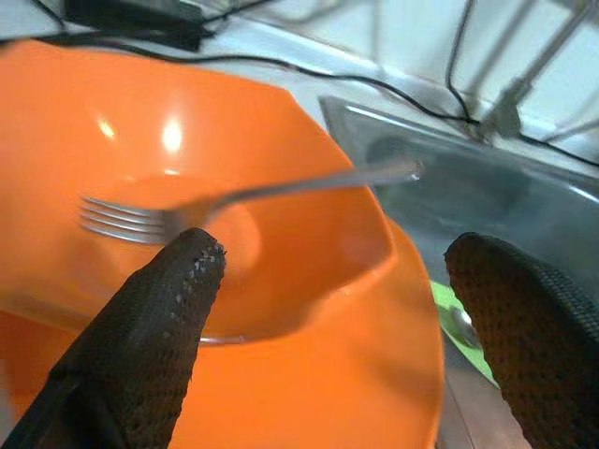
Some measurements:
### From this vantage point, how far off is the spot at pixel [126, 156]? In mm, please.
~220mm.

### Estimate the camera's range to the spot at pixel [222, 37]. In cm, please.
~43.7cm.

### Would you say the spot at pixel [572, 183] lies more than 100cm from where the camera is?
No.

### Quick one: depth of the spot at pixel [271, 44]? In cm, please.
~45.9cm.

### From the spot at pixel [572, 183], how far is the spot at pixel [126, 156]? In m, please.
~0.620m.

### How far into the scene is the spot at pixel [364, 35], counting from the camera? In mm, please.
~481mm.

